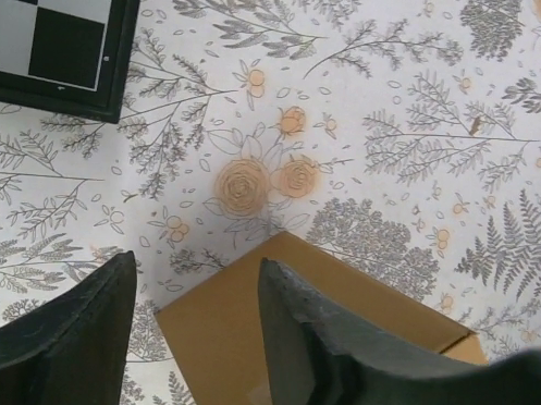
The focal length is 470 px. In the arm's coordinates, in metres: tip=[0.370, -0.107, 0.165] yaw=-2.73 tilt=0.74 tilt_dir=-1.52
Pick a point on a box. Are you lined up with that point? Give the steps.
Box: at (209, 321)
Spot straight below the gripper: (125, 197)
Error right in the image: about 0.041 m
Error up in the image: about -0.070 m
Image right, in the arm's axes = (cos(yaw), sin(yaw)) = (cos(-2.73), sin(-2.73)) = (-0.916, -0.400)
Image up, in the arm's axes = (-sin(yaw), cos(yaw)) = (0.400, -0.916)
Move = error right * image right + error up * image up = 0.041 * (-0.916, -0.400) + (-0.070) * (0.400, -0.916) = (-0.066, 0.048) m
Goal = tip + move = (0.370, -0.107) + (-0.066, 0.048) = (0.304, -0.059) m
Distance to move = sqrt((-0.066)^2 + 0.048^2) = 0.082 m
Lined up (within 0.02 m)? 0.082 >= 0.02, so no
